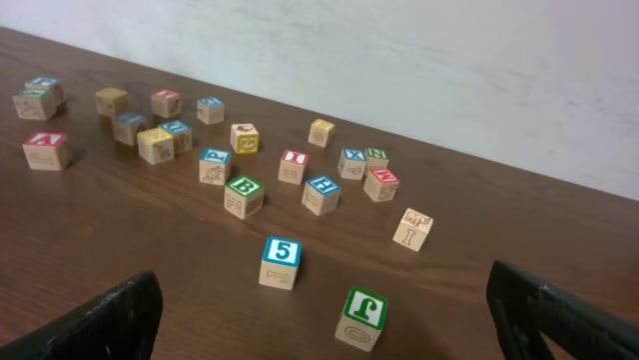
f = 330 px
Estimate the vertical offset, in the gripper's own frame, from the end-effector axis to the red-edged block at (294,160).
down 74mm

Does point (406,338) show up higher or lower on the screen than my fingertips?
lower

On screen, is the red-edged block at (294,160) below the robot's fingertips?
no

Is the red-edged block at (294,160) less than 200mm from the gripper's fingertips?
no

